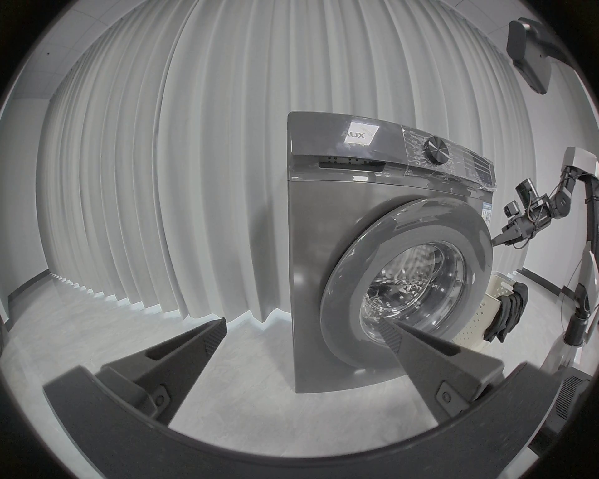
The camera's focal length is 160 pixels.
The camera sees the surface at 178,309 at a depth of 76.5cm.
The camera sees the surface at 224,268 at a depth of 74.4cm.
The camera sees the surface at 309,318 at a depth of 34.8cm.
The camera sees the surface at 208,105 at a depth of 52.3cm.
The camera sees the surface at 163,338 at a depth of 64.6cm.
